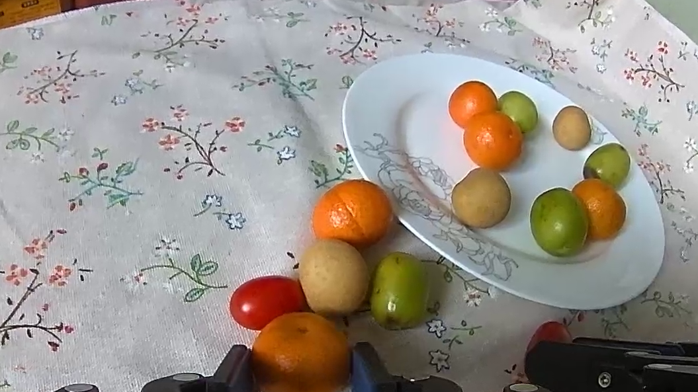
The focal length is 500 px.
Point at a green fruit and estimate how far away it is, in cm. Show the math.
Pixel: (399, 289)
Opposite edges: (397, 330), (401, 253)
Apparent size = √((401 − 397)² + (330 − 253)²) = 77 px
True size ≈ 3.1 cm
Distance from the camera = focal length × true size / apparent size = 500 × 3.1 / 77 = 20.1 cm
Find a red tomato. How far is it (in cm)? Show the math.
Pixel: (266, 302)
Opposite edges: (231, 315), (300, 286)
Apparent size = √((300 − 231)² + (315 − 286)²) = 75 px
True size ≈ 2.8 cm
Distance from the camera = focal length × true size / apparent size = 500 × 2.8 / 75 = 18.7 cm
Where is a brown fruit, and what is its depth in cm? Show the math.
Pixel: (335, 277)
Opposite edges: (298, 276), (370, 276)
Apparent size = 370 − 298 = 72 px
True size ≈ 2.7 cm
Distance from the camera = focal length × true size / apparent size = 500 × 2.7 / 72 = 18.8 cm
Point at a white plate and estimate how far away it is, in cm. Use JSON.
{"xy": [370, 125], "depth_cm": 25.8}
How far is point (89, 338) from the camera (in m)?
0.17
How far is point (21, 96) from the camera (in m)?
0.26
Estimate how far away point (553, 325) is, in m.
0.19
